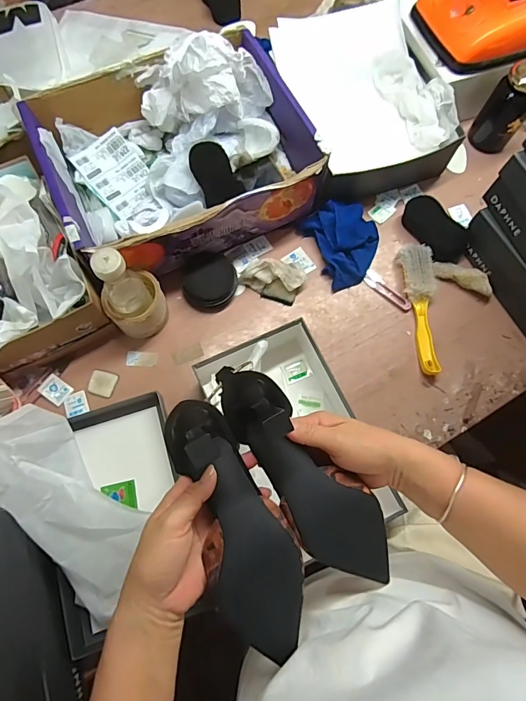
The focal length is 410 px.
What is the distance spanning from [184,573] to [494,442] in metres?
1.074

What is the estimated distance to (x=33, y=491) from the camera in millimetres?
497

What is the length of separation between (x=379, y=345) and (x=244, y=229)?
300 millimetres

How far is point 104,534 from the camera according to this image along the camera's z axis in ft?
1.812

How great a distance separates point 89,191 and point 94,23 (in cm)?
46.8

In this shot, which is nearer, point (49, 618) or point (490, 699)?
point (490, 699)

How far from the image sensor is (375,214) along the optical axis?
758 mm

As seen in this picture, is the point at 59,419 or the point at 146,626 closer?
the point at 146,626

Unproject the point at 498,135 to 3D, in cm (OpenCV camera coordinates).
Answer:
(44.1, -40.3, 76.0)

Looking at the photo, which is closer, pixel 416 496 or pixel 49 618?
pixel 416 496

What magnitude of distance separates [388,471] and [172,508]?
196 mm

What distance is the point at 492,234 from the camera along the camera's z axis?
2.168ft

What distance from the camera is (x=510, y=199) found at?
60.6 cm

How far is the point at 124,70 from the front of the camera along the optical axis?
674 millimetres

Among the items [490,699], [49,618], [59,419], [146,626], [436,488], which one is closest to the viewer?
[490,699]

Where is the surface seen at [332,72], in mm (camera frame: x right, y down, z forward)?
(127, -509, 739)

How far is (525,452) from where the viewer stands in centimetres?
106.5

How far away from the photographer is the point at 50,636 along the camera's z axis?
0.494 metres

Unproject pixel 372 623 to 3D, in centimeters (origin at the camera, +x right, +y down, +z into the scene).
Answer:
(9.1, 22.9, 34.7)

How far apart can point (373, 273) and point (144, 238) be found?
39.3 cm

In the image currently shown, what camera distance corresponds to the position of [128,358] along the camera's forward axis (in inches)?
26.29

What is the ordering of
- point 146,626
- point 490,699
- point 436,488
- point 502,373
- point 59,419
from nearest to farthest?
1. point 490,699
2. point 146,626
3. point 436,488
4. point 59,419
5. point 502,373

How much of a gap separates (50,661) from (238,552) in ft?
1.068
